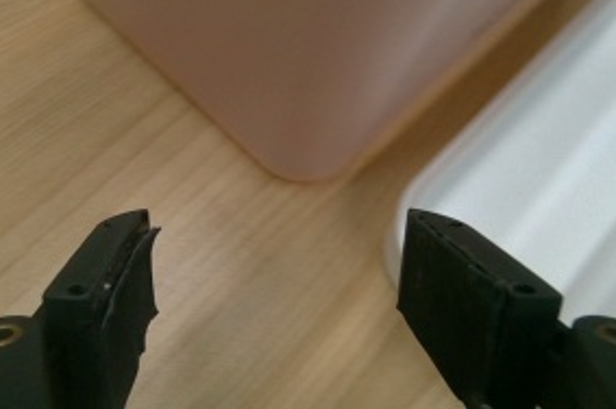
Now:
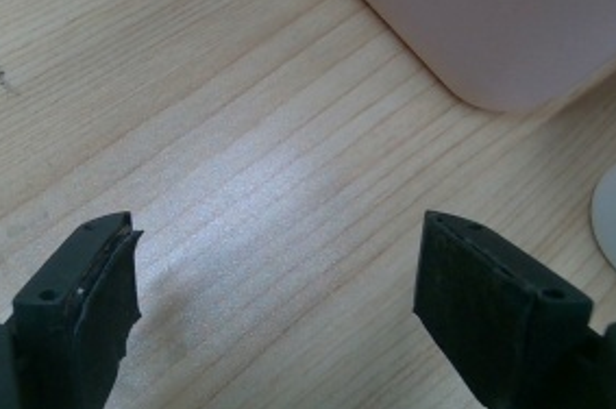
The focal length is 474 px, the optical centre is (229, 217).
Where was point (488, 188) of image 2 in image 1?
[303, 245]
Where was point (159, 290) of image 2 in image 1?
hidden
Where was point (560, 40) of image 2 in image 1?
[319, 134]
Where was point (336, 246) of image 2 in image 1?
[181, 311]
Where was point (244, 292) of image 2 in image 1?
hidden
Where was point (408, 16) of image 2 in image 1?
[222, 114]
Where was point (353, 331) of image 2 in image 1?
[200, 381]
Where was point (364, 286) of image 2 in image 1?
[206, 341]
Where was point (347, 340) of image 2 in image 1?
[195, 389]
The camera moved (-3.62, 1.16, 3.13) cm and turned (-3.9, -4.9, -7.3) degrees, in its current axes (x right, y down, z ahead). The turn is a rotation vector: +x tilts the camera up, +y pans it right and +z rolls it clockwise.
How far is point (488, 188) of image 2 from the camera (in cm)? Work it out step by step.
Match in image 1: (303, 245)
Lens distortion: small
Corrected for the turn = (303, 245) rotated by (3.9, 4.9, 7.3) degrees = (343, 225)
Shift in x = 343 - 488 = -145 px
Pixels from centre = 343 - 229 = 114 px
Depth = (focal length * move right - pixels from centre * move ahead) / shift = (474 * (-3.62) - 114 * 3.13) / (-145) = (-1715.88 - 356.82) / (-145) = -2072.7 / (-145) = 14.3 cm
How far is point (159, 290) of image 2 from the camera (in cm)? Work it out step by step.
Match in image 1: hidden, so can't triangulate
Depth by eye ~ 13.1 cm
